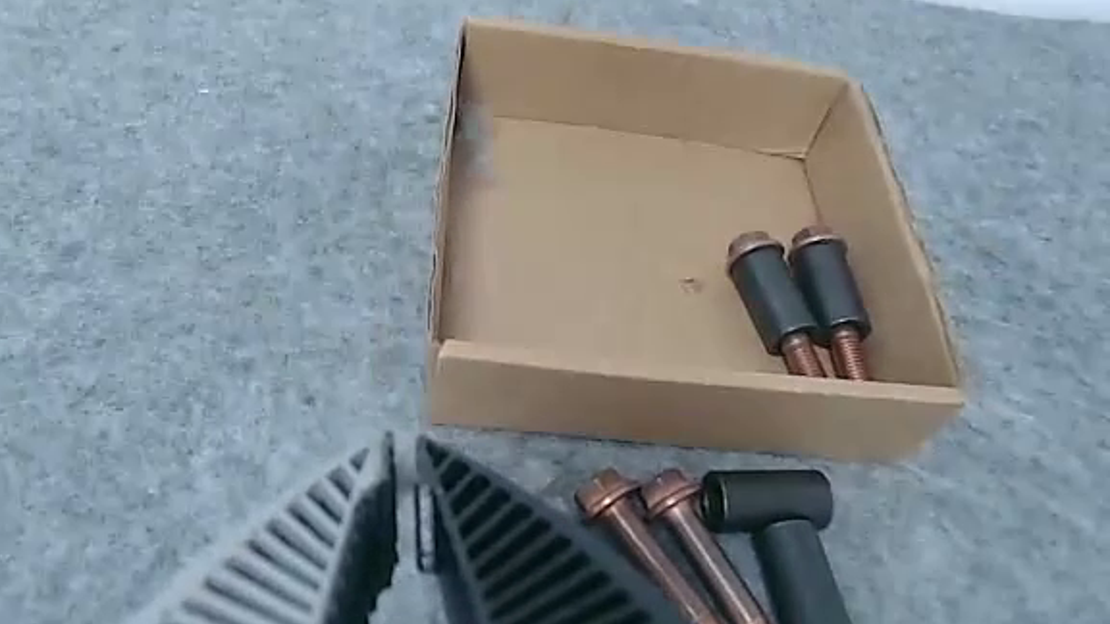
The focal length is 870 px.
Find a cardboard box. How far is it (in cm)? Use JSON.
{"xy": [606, 160], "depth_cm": 33.8}
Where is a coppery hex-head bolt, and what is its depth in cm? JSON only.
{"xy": [783, 318], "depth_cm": 28.5}
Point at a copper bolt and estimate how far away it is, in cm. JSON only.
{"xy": [667, 495], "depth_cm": 24.1}
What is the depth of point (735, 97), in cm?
33.4
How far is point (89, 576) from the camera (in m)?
0.22
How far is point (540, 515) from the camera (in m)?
0.11
